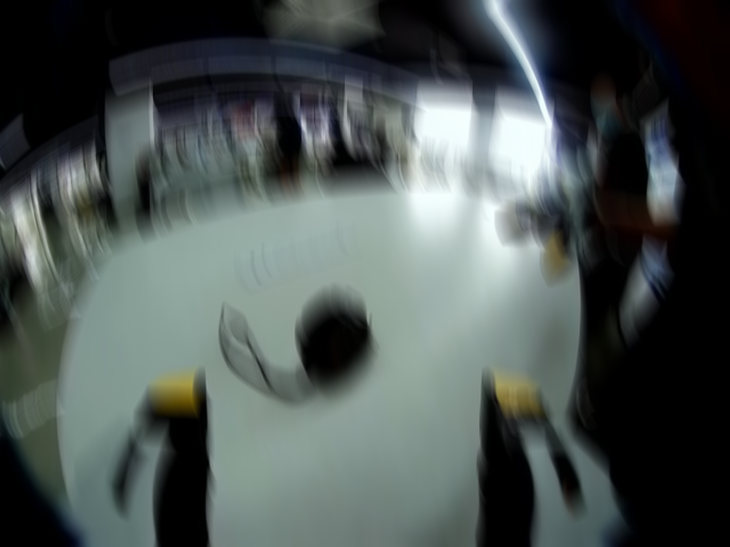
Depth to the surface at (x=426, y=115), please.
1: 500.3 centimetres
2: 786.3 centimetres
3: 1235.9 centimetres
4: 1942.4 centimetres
1: 500.3 centimetres

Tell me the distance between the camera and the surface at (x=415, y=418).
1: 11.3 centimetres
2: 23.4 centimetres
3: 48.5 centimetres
2: 23.4 centimetres

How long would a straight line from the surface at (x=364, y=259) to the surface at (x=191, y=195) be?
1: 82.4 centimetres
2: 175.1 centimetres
1: 82.4 centimetres

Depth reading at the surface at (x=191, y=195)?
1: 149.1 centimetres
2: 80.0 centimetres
2: 80.0 centimetres

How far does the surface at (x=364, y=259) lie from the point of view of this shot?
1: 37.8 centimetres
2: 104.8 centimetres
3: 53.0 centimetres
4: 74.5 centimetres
3: 53.0 centimetres

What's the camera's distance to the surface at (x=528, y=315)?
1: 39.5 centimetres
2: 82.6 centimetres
1: 39.5 centimetres

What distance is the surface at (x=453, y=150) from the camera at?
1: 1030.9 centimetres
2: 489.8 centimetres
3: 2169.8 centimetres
2: 489.8 centimetres

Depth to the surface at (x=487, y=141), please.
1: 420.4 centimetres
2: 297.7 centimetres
1: 420.4 centimetres

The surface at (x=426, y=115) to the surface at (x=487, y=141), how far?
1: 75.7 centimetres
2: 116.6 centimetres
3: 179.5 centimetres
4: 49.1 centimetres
3: 179.5 centimetres

